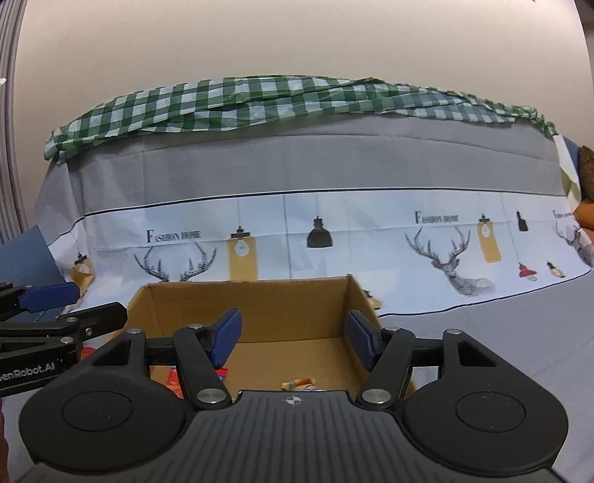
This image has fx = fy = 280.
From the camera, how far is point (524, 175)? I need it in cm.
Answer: 65.4 centimetres
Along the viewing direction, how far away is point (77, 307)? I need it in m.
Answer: 0.440 metres
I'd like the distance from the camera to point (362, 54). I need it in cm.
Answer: 65.3 centimetres
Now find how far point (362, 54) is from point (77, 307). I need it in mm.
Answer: 955 millimetres
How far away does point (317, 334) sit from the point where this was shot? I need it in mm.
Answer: 378 millimetres
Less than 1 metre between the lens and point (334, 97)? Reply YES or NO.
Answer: YES
